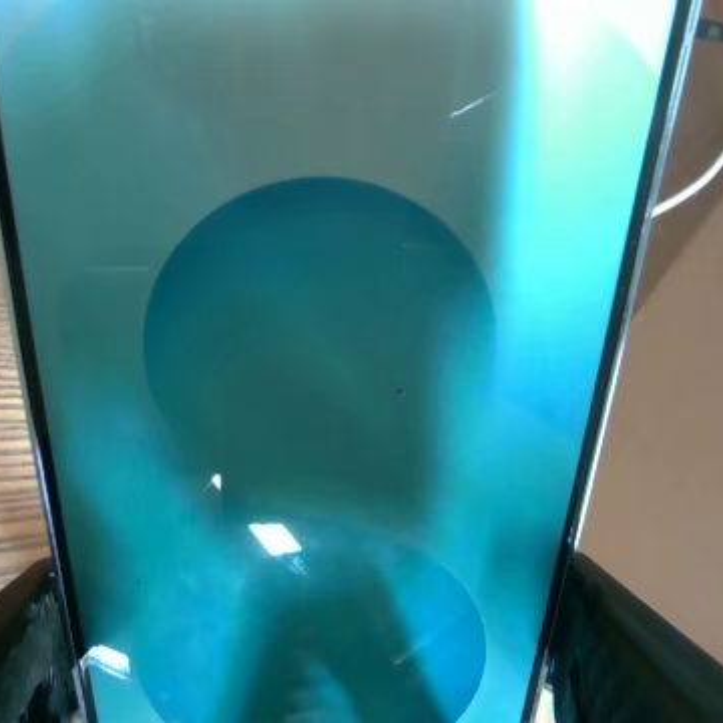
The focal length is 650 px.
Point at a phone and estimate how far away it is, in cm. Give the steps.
Pixel: (324, 187)
Opposite edges: (21, 361), (615, 361)
Size in the image = 615 - 21 = 594 px
True size ≈ 6.8 cm
Depth = focal length · true size / size in the image = 650 · 6.8 / 594 = 7.4 cm
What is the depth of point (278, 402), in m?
0.08
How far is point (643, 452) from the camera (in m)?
0.72
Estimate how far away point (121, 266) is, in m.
0.07
